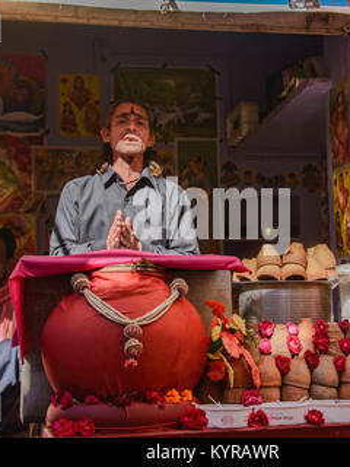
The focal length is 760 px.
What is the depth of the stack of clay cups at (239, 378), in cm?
341.6
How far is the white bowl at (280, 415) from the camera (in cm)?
330.1
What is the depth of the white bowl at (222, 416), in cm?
323.4
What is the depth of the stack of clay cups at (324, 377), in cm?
349.6
